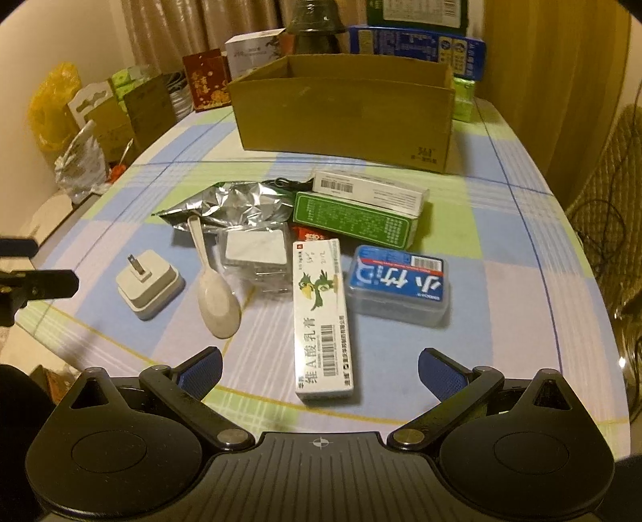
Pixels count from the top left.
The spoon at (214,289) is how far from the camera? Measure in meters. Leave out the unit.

0.251

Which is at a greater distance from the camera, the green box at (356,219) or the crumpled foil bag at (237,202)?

crumpled foil bag

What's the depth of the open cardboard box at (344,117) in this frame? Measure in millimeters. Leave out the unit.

377

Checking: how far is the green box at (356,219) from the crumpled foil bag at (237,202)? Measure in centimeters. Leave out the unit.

14.1

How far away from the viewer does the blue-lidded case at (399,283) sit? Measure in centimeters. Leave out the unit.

23.4

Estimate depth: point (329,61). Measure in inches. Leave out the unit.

18.9

